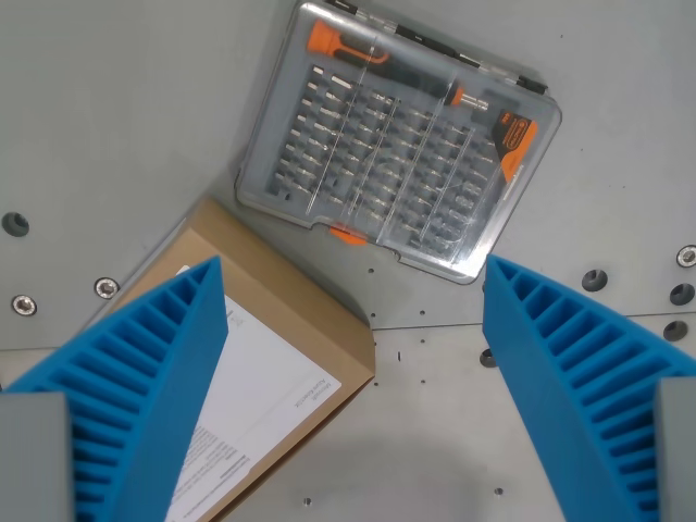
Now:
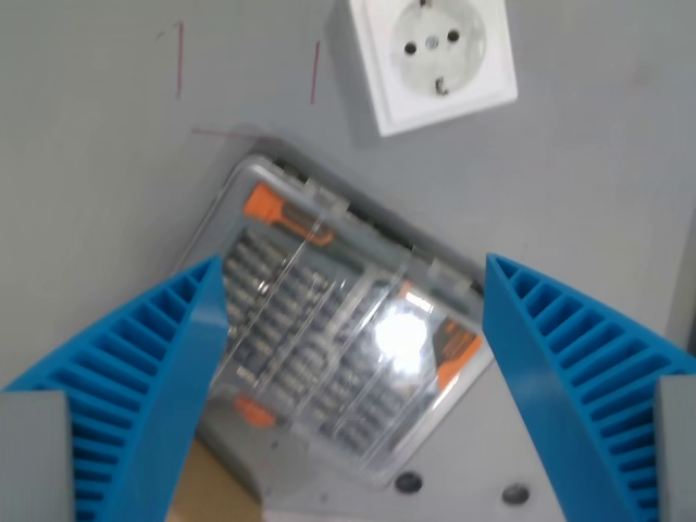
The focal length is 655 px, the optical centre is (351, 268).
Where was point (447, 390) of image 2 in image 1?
[514, 180]
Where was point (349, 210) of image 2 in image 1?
[399, 31]
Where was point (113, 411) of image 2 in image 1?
on the gripper
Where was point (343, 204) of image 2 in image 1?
[392, 25]
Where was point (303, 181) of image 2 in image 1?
[354, 11]
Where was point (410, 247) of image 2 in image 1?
[457, 55]
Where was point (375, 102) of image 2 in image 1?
out of view
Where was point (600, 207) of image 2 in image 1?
out of view
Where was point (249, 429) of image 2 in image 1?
[347, 260]
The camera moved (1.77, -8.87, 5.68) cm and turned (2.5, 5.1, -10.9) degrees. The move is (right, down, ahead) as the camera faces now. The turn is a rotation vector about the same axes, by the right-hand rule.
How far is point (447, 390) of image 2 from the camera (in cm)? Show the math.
Match in image 1: (514, 180)
Lens distortion: small
With the camera's turn undone = (514, 180) rotated by (-2.5, -5.1, 10.9) degrees = (464, 236)
Disparity in y = 236 - 390 = -154 px
Pixels from centre = 236 - 268 = -32 px
Depth = (focal length * move down - pixels from centre * move ahead) / disparity = (655 * (-8.87) - (-32) * 5.68) / (-154) = (-5809.85 - (-181.76)) / (-154) = -5628.09 / (-154) = 36.5 cm
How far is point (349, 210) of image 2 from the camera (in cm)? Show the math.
Match in image 1: (399, 31)
Lens distortion: small
With the camera's turn undone = (399, 31) rotated by (-2.5, -5.1, 10.9) degrees = (381, 71)
Disparity in y = 71 - 210 = -139 px
Pixels from centre = 71 - 268 = -197 px
Depth = (focal length * move down - pixels from centre * move ahead) / disparity = (655 * (-8.87) - (-197) * 5.68) / (-139) = (-5809.85 - (-1118.96)) / (-139) = -4690.89 / (-139) = 33.7 cm
